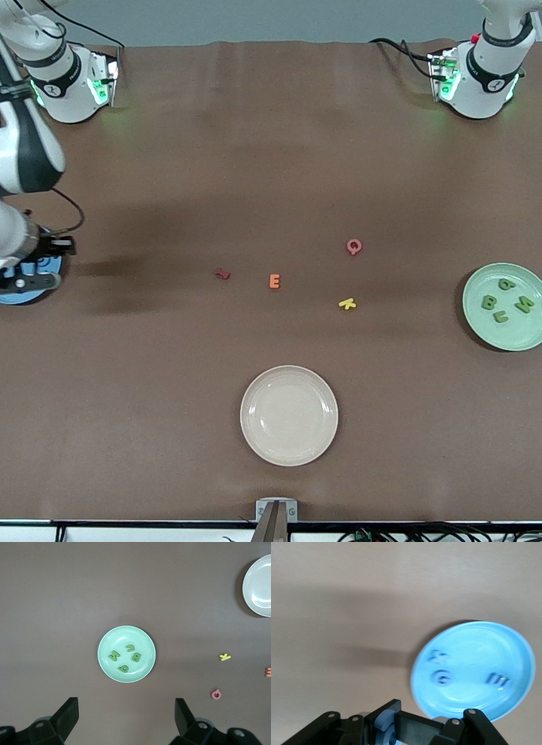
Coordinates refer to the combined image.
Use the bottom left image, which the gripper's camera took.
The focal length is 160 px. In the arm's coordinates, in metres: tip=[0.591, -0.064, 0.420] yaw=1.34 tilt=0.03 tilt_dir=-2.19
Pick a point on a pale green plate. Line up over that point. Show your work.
Pale green plate: pixel (106, 650)
Going straight down, the gripper lands at: (137, 653)
Gap right in the picture ≈ -0.109 m
Gap up in the picture ≈ 0.015 m
Picture right, in the arm's axes = (cos(yaw), sin(yaw)) = (cos(1.34), sin(1.34)) = (0.229, 0.973)
Picture up, in the arm's axes = (-sin(yaw), cos(yaw)) = (-0.973, 0.229)
Move = gap right * picture right + gap up * picture up = -0.109 * (0.229, 0.973) + 0.015 * (-0.973, 0.229) = (-0.040, -0.103) m
Goal = tip + move = (0.591, -0.064) + (-0.040, -0.103) = (0.551, -0.167) m
Distance to move = sqrt((-0.040)^2 + (-0.103)^2) = 0.110 m
Lined up before the move (within 0.02 m)? 0.110 >= 0.02, so no
